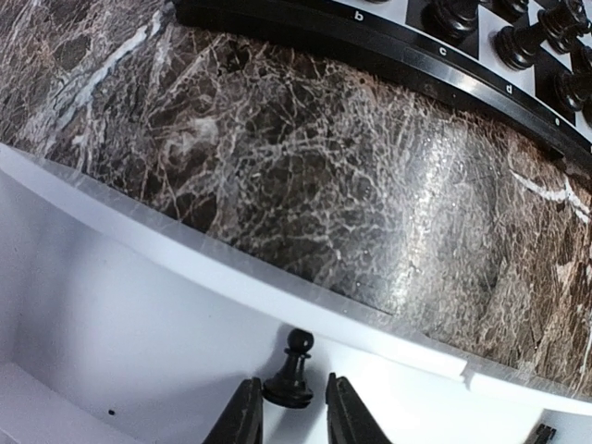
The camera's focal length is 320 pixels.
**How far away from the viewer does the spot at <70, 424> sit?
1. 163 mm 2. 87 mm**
2.

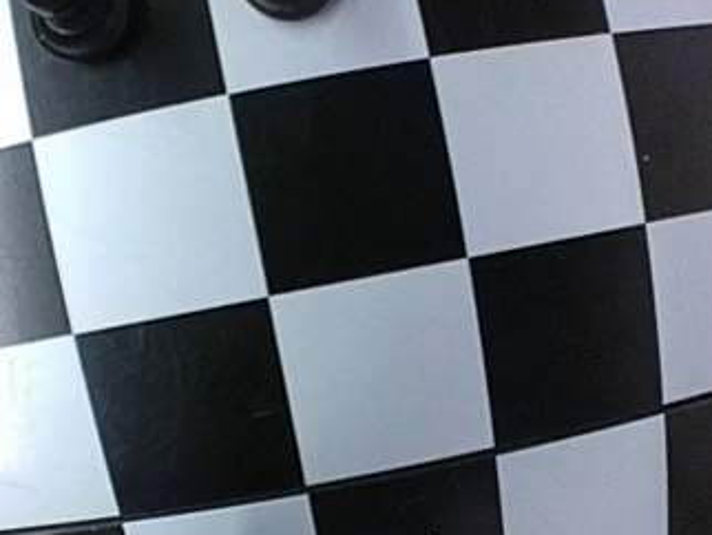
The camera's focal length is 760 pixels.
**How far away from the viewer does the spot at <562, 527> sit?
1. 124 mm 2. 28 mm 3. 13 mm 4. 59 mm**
1.

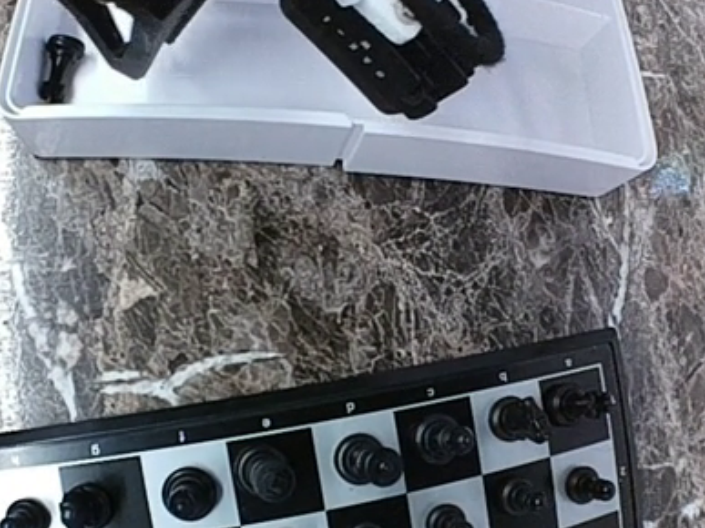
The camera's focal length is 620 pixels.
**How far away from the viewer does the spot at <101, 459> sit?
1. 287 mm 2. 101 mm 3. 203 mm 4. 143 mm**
3.

